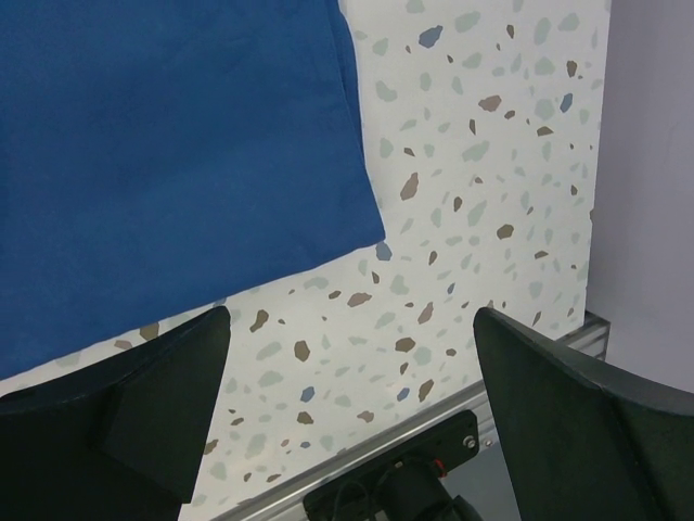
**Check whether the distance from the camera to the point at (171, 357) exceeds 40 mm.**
yes

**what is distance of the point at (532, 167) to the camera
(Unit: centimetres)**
The depth is 36.9 cm.

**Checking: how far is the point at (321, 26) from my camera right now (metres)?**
The point at (321, 26) sits about 0.232 m away.

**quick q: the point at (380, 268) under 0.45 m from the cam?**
yes

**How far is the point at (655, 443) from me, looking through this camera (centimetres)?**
Roughly 6.1 cm.

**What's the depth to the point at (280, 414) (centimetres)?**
I'd estimate 36.0 cm.

